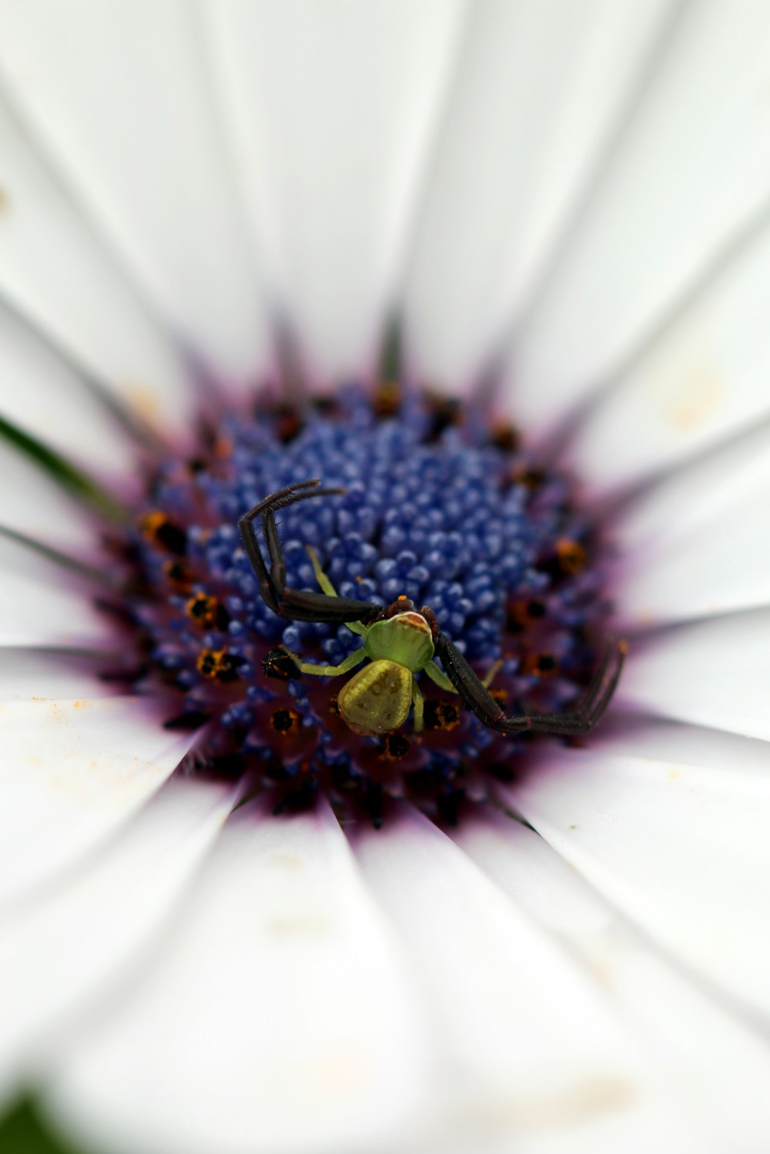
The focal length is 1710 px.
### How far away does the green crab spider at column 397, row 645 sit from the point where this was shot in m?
0.048

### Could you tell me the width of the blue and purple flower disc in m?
0.015

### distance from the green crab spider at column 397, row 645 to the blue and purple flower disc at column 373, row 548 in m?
0.005

